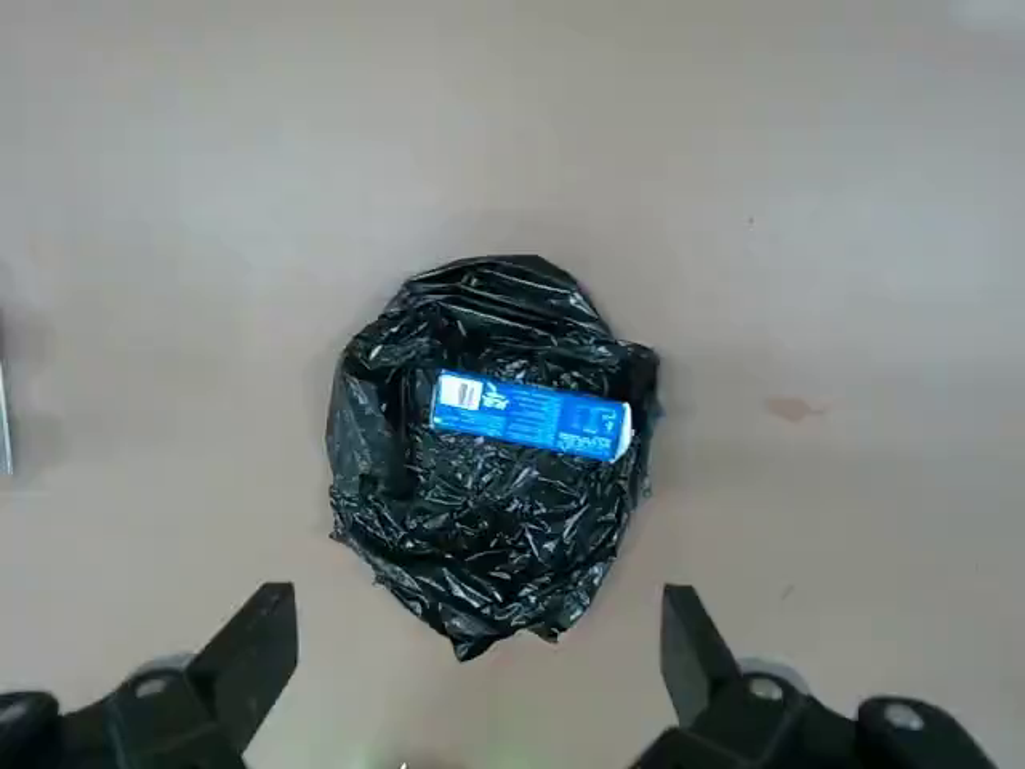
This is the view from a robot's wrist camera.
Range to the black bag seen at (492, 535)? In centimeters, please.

Looks like 65.6 centimeters.

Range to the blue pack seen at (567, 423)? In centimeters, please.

Looks like 57.9 centimeters.

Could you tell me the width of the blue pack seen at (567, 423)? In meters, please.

It measures about 0.055 meters.

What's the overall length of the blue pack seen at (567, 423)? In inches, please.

It's about 7.3 inches long.

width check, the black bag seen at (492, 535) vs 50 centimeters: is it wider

nope

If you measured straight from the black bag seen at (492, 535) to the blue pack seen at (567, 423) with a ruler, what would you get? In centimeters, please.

Close to 16.2 centimeters.

